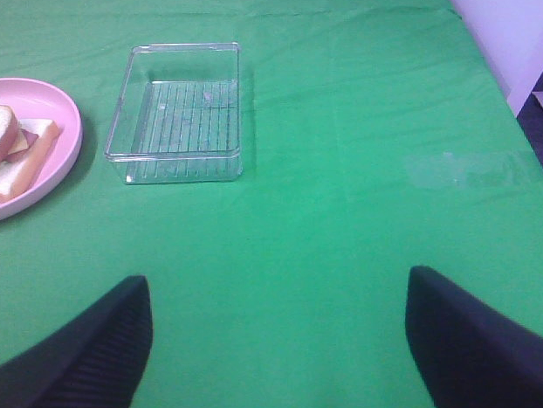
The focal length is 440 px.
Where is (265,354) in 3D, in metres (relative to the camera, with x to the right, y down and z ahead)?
(-0.004, 0.119, 0.353)

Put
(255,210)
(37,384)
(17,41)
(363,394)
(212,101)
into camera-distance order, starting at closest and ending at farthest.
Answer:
(37,384), (363,394), (255,210), (212,101), (17,41)

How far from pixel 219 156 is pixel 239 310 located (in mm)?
155

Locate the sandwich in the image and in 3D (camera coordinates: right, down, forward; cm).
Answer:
[16, 155], at (-25.8, -5.0, 44.5)

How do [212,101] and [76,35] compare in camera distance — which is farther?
[76,35]

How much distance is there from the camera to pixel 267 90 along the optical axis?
55.5 centimetres

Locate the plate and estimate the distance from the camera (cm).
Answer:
(59, 125), 50.4 cm

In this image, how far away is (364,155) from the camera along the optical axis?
19.12 inches

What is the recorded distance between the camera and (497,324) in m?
0.087

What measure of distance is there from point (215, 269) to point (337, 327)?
118mm

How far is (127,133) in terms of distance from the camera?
49.9cm

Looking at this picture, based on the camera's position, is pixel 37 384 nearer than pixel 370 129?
Yes

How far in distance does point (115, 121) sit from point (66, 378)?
41.8cm

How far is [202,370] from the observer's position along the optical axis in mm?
346

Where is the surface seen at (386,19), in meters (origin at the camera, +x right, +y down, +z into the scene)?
(0.175, -0.281, 0.659)

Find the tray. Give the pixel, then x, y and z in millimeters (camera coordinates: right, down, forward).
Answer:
(179, 112), at (-112, -112, 530)

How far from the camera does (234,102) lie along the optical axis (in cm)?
54.1

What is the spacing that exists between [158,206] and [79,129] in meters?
0.124

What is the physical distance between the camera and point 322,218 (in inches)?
17.05

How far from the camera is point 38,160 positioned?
1.530ft
